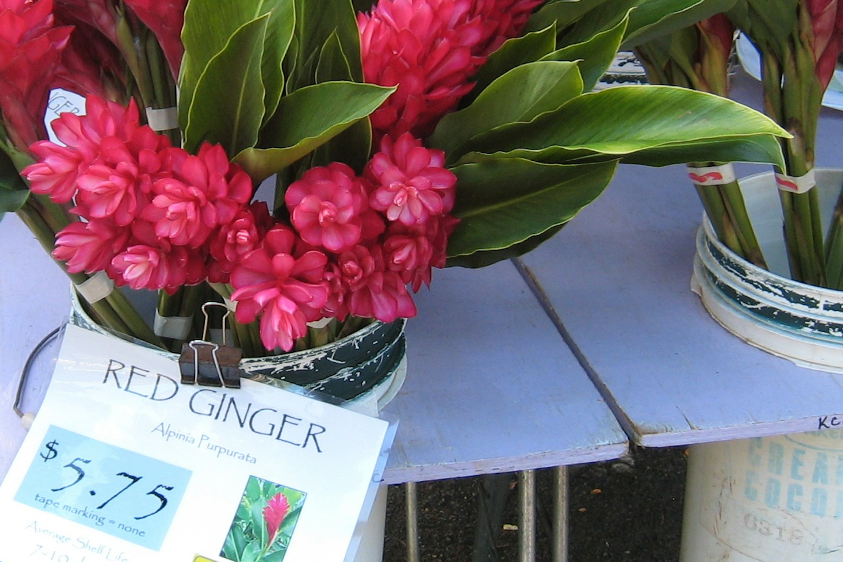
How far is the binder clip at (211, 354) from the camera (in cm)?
96.0
